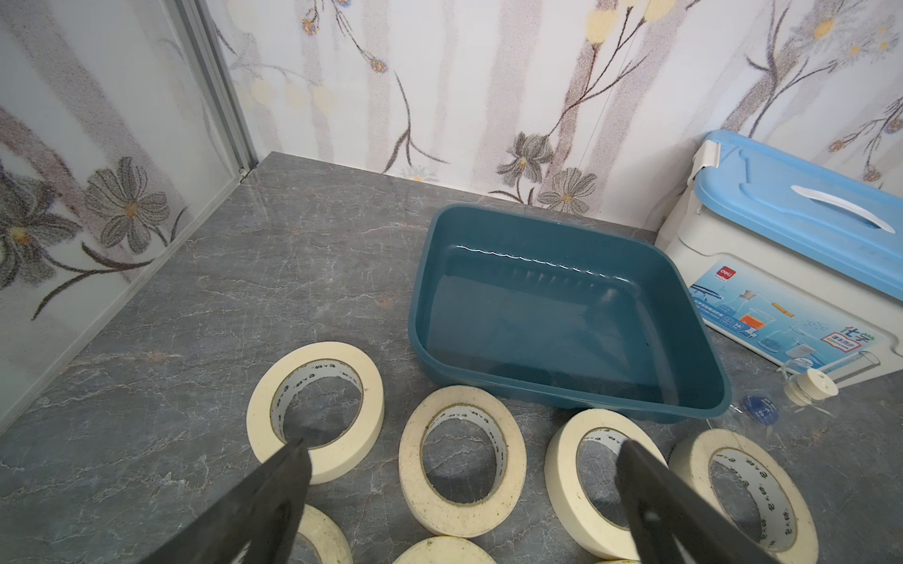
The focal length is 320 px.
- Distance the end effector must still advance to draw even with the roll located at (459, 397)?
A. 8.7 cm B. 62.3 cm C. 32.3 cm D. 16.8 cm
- D
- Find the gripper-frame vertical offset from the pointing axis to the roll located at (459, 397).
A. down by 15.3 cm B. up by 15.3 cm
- A
